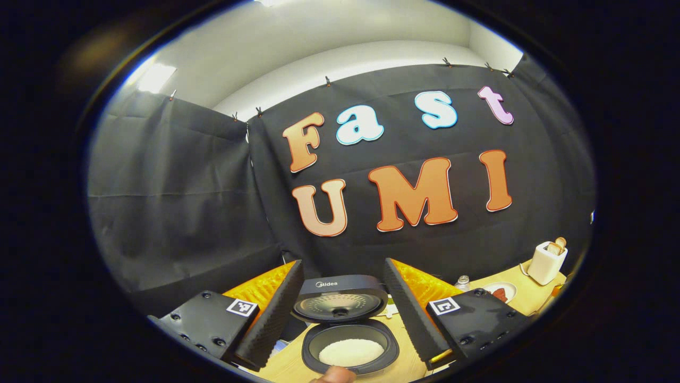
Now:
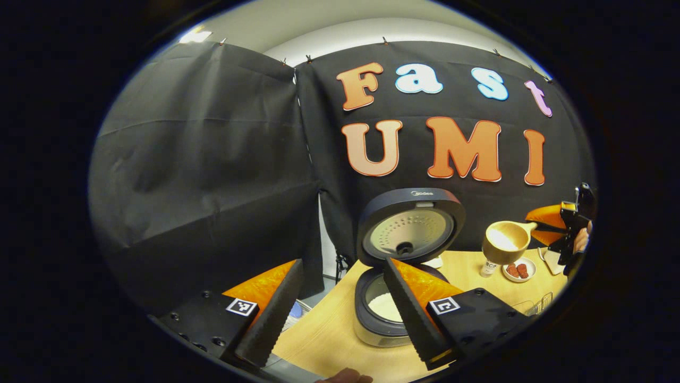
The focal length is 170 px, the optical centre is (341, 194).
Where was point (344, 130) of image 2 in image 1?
[294, 193]
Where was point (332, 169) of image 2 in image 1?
[292, 230]
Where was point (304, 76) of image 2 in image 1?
[255, 133]
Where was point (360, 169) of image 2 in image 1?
[315, 231]
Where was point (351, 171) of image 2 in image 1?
[307, 232]
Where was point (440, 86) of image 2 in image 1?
[380, 129]
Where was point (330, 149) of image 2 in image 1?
[286, 211]
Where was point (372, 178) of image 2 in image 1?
[327, 238]
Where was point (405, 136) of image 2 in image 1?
[350, 194]
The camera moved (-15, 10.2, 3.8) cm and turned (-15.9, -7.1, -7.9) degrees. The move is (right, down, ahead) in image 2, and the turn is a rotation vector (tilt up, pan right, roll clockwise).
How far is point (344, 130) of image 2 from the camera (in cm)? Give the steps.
Match in image 1: (294, 193)
Lens distortion: too large to triangulate
Depth ≈ 90.4 cm
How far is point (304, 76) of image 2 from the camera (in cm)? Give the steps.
Match in image 1: (255, 133)
Lens distortion: too large to triangulate
Depth ≈ 91.2 cm
